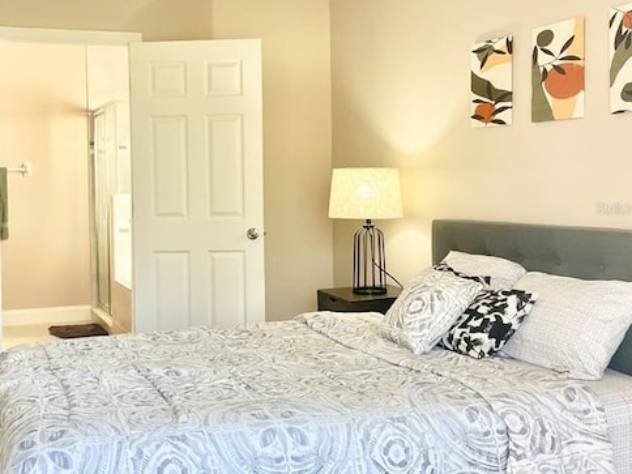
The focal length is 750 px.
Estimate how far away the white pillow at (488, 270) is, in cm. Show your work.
Opposite edges: (447, 253), (518, 281)
Real span ≈ 32.6 cm
Apparent span = √((518 − 447)² + (281 − 253)²) = 76 px
Depth = focal length × real span / apparent span = 750 × 32.6 / 76 = 321.7 cm
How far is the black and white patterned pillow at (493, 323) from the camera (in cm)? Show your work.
Opposite edges: (516, 289), (463, 355)
Real span ≈ 31.6 cm
Apparent span = √((516 − 463)² + (355 − 289)²) = 85 px
Depth = focal length × real span / apparent span = 750 × 31.6 / 85 = 278.8 cm
